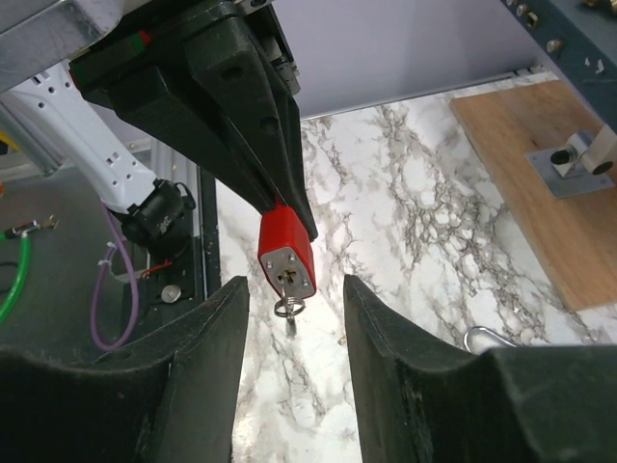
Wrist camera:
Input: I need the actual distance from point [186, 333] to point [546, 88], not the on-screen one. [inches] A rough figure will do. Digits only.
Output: 34
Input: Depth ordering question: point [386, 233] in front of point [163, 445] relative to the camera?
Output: no
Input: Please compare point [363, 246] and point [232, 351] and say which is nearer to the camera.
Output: point [232, 351]
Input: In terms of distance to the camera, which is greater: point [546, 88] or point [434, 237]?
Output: point [546, 88]
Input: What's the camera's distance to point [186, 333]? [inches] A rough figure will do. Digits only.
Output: 3
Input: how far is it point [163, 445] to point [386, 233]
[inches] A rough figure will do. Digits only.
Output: 22
